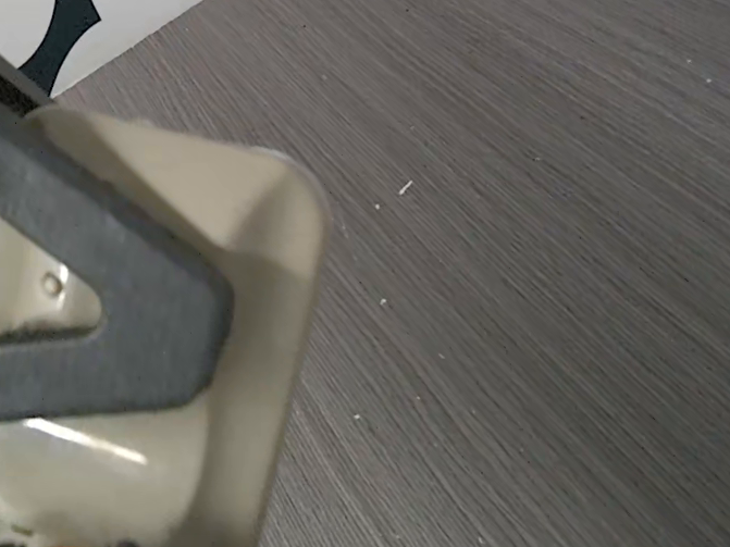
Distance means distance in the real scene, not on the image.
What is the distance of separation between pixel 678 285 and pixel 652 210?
3.7cm

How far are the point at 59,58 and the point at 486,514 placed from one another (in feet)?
1.551

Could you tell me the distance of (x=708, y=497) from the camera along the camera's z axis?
0.346m

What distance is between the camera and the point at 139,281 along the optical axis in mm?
79

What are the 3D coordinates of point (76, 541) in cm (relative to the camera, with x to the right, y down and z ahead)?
(-3.5, 3.2, 9.1)

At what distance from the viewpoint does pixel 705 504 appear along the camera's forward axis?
34.5cm

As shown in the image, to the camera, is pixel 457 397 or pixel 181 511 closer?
pixel 181 511

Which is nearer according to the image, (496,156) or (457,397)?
(457,397)

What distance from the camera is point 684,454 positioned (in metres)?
0.355

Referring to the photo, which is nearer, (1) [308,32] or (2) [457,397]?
(2) [457,397]

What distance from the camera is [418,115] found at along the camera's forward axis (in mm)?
466

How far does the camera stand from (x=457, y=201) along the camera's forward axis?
16.91 inches

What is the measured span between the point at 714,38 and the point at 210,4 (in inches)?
12.07

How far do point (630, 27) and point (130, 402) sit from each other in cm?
44.7

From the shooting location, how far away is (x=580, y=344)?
38.1 centimetres

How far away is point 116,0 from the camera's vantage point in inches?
23.56

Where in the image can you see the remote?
(264, 361)

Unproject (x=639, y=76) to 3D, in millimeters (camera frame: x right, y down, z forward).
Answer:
(131, -99, 455)
